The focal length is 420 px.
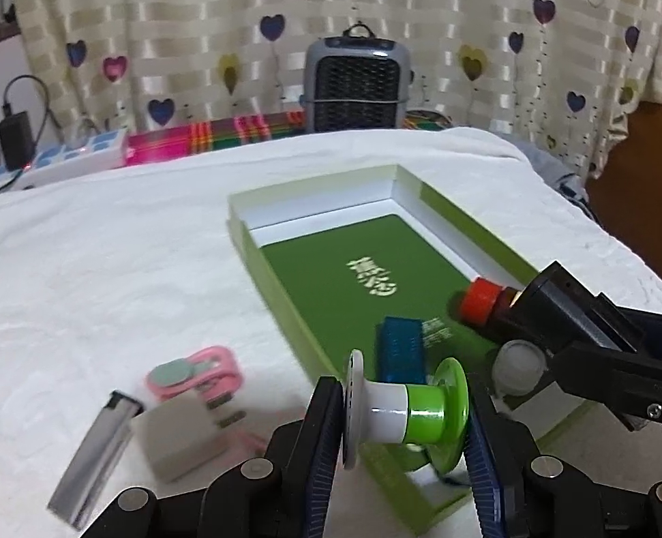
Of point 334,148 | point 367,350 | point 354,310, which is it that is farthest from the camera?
point 334,148

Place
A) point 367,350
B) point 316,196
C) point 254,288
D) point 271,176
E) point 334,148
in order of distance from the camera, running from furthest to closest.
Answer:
1. point 334,148
2. point 271,176
3. point 316,196
4. point 254,288
5. point 367,350

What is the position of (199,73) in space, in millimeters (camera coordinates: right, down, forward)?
(-232, -326, 632)

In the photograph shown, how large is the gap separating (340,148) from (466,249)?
0.198m

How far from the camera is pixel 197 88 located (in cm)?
64.4

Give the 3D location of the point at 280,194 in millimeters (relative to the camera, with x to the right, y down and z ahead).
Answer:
(-38, -55, 306)

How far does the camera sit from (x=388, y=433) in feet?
0.322

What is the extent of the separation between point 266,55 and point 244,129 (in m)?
0.185

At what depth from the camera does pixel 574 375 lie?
112 mm

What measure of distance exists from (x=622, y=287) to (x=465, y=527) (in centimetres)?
23.7

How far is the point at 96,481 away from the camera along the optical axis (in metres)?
0.159

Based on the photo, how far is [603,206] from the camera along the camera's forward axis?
949 millimetres

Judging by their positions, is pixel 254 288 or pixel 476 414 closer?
pixel 476 414

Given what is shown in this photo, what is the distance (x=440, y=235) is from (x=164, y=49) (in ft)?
1.813

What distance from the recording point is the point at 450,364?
108 mm

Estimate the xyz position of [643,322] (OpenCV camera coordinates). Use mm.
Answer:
(112, 19, 121)

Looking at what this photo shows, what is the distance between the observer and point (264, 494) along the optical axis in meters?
0.072

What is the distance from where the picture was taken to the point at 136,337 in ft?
0.778

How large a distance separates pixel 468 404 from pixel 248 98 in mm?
684

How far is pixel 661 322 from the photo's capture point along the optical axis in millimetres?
117

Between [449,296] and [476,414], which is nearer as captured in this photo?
[476,414]

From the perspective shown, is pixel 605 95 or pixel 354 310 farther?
pixel 605 95

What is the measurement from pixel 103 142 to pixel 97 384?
36.3cm
